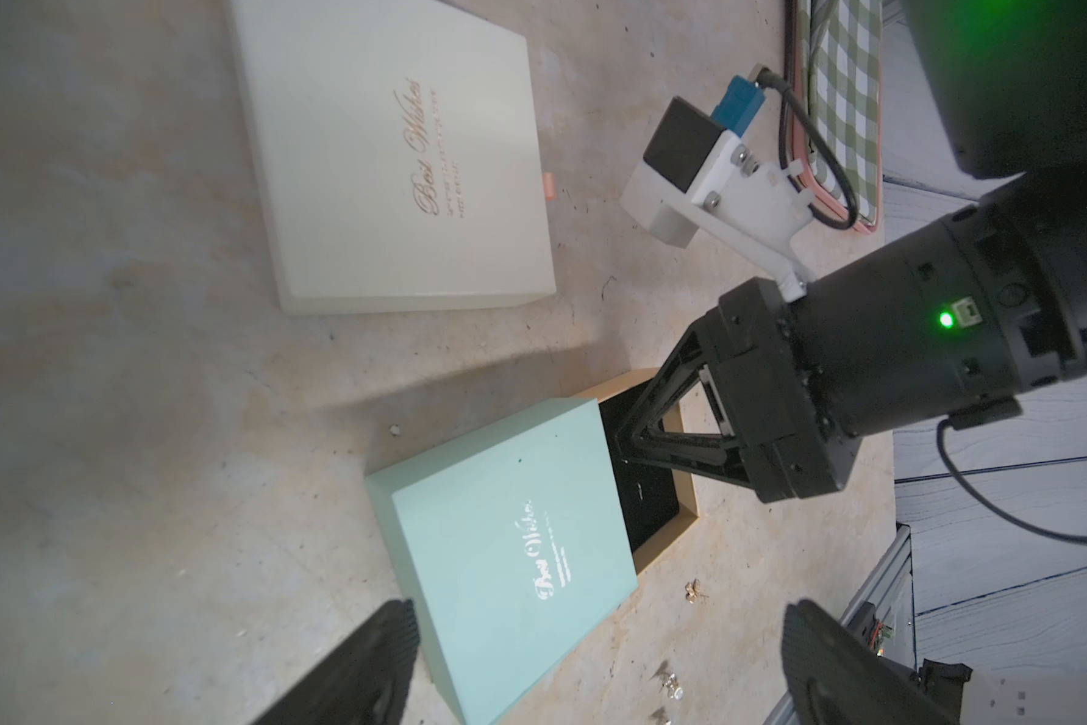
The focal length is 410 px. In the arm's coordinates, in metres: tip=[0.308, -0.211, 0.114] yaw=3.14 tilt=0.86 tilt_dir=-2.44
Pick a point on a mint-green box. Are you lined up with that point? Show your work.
Mint-green box: pixel (498, 513)
Spot straight below the gripper: (467, 542)
Offset right in the image ≈ 0.011 m
Offset up in the image ≈ 0.007 m
Image right, in the arm's axes = (cos(yaw), sin(yaw)) = (cos(3.14), sin(3.14)) = (-1.000, 0.002)
Image up, in the arm's axes = (-sin(yaw), cos(yaw)) = (-0.002, -1.000)
Move = offset right × image right + offset up × image up = 0.011 × (-1.000, 0.002) + 0.007 × (-0.002, -1.000) = (-0.011, -0.007) m
Target = tip + move = (0.308, -0.211) + (-0.011, -0.007) = (0.297, -0.218) m
Length of the move = √((-0.011)² + (-0.007)²) = 0.013 m
Lined up (within 0.02 m)? 0.013 < 0.02, so yes
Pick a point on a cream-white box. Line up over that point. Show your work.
Cream-white box: pixel (388, 91)
Spot straight below the gripper: (467, 542)
Offset right in the image ≈ -0.029 m
Offset up in the image ≈ 0.138 m
Image right, in the arm's axes = (cos(yaw), sin(yaw)) = (cos(3.14), sin(3.14)) = (-1.000, 0.002)
Image up, in the arm's axes = (-sin(yaw), cos(yaw)) = (-0.002, -1.000)
Move = offset right × image right + offset up × image up = -0.029 × (-1.000, 0.002) + 0.138 × (-0.002, -1.000) = (0.029, -0.138) m
Target = tip + move = (0.308, -0.211) + (0.029, -0.138) = (0.337, -0.349) m
Length of the move = √(0.029² + (-0.138)²) = 0.141 m
Lined up already (within 0.02 m)? 0.141 ≥ 0.02, so no
